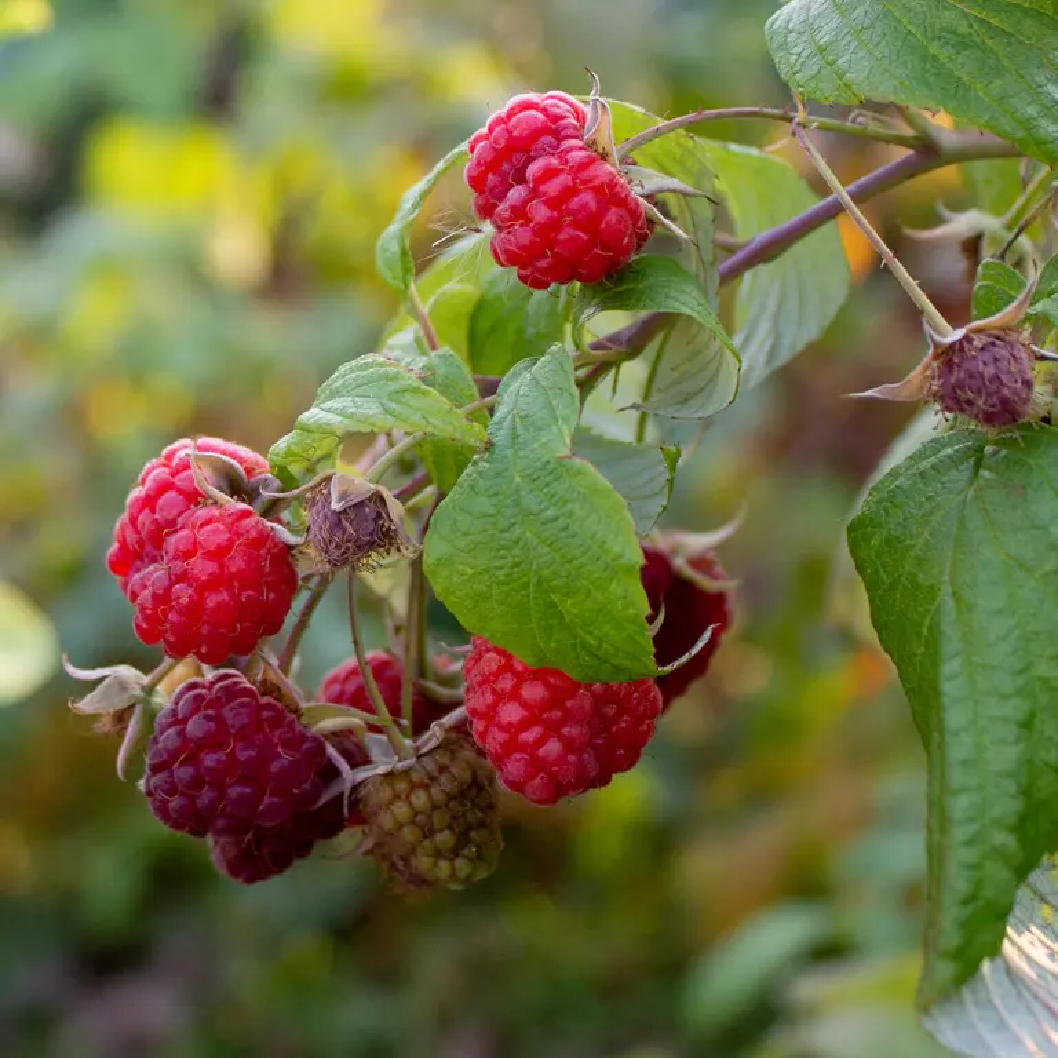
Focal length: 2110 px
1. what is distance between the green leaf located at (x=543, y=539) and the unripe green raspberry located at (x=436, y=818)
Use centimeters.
Approximately 4.6 cm.
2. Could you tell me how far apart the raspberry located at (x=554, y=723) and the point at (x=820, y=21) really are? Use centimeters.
8.0 cm
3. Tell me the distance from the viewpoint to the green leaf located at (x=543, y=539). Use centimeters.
20.9 cm, roughly.
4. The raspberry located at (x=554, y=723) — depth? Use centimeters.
Roughly 22.4 cm.
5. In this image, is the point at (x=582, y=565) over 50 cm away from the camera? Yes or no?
no
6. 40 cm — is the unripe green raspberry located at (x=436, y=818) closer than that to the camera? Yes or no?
yes
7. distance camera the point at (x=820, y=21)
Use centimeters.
22.4 cm, roughly.
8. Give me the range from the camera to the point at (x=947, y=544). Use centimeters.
I'd say 21.6 cm.
